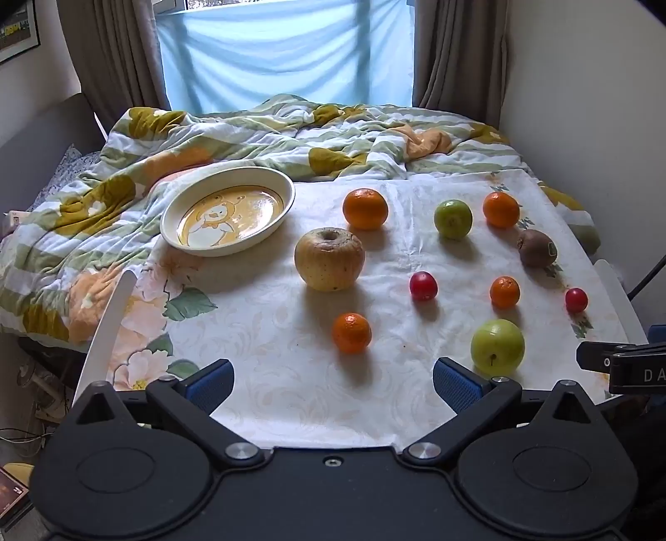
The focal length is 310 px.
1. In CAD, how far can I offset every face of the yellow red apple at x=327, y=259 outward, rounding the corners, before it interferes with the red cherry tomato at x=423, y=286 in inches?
2.2
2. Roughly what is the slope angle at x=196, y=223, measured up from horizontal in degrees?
2
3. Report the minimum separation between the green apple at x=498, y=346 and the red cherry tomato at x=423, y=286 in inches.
2.5
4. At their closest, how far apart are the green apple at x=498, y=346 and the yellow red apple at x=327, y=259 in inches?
4.9
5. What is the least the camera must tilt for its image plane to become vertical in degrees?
48
